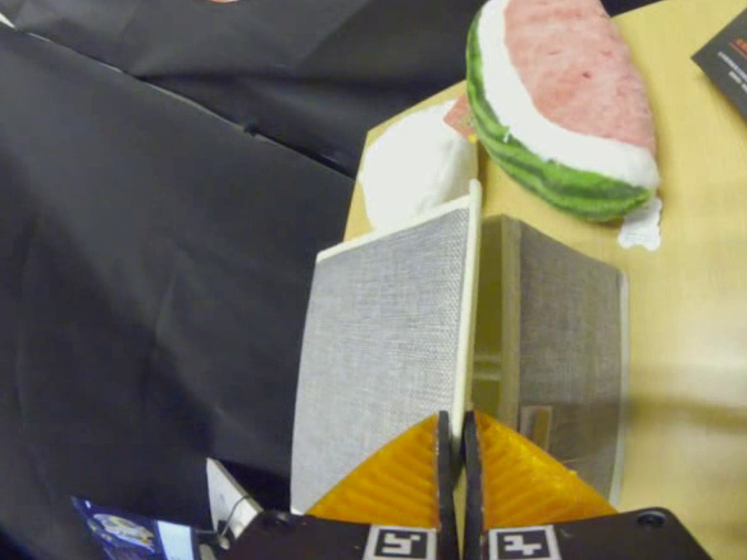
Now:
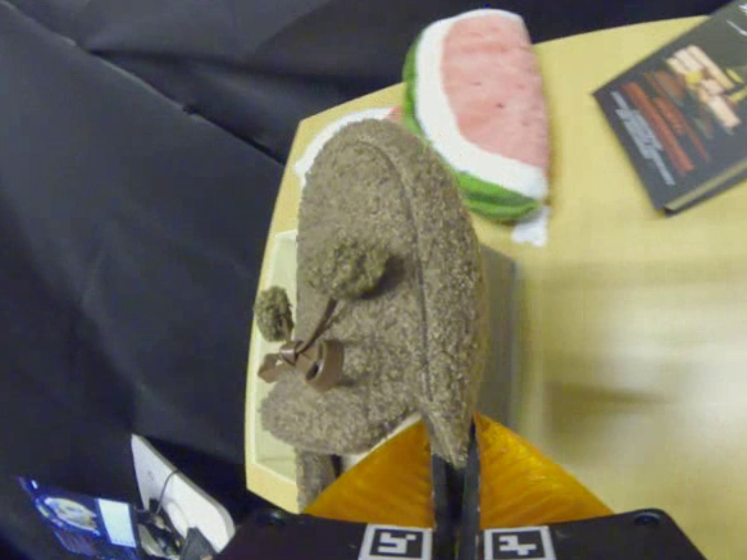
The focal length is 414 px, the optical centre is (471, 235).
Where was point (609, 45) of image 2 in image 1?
[693, 8]
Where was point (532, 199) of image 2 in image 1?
[641, 189]
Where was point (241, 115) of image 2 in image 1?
[306, 132]
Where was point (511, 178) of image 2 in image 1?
[612, 164]
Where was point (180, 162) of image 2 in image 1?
[246, 183]
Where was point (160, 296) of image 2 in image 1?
[234, 322]
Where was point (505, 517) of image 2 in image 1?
on the gripper
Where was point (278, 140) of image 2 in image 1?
[349, 155]
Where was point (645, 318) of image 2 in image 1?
out of view
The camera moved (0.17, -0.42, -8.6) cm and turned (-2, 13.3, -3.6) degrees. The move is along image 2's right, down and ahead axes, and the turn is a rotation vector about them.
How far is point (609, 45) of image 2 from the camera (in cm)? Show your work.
Match in image 1: (693, 8)
Lens distortion: too large to triangulate
Depth ≈ 49.4 cm
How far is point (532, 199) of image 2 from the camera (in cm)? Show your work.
Match in image 1: (641, 189)
Lens distortion: too large to triangulate
Depth ≈ 38.5 cm
